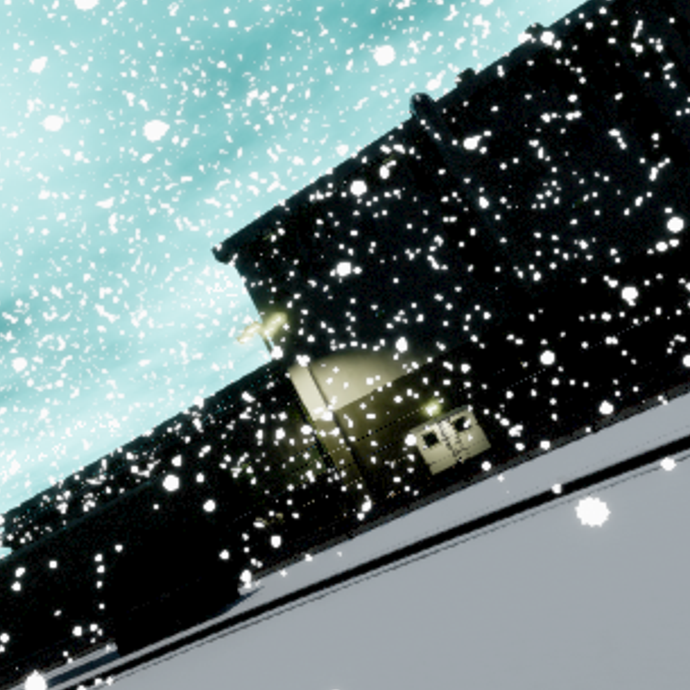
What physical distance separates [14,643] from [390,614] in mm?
13904

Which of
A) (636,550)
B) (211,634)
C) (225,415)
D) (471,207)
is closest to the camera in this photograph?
(636,550)

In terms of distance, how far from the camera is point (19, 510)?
52663mm

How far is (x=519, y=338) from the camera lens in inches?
1384

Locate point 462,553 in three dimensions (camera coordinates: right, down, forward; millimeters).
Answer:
(1769, 3377, 12313)

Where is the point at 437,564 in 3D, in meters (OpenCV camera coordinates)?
(1.38, 3.58, 12.31)

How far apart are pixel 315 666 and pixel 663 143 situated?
31594mm

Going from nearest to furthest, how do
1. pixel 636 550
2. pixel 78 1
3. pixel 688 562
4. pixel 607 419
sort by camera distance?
1. pixel 78 1
2. pixel 688 562
3. pixel 636 550
4. pixel 607 419

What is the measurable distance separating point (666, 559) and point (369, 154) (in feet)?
104

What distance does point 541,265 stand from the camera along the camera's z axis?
35.6 meters

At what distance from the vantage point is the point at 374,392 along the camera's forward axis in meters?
37.2

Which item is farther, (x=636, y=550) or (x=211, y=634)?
(x=211, y=634)

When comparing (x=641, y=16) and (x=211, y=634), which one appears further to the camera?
(x=641, y=16)

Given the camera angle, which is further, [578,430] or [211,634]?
[578,430]

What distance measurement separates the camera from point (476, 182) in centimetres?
3450

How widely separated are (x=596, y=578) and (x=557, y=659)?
6.36 ft

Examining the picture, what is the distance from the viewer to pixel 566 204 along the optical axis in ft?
116

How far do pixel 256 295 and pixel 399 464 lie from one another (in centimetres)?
1133

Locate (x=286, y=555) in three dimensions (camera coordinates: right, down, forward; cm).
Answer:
(-221, 733, 2522)

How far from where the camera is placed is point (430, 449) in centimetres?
3645

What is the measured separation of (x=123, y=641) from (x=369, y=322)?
73.7 ft

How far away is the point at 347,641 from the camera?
949 cm

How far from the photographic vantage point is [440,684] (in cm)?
623
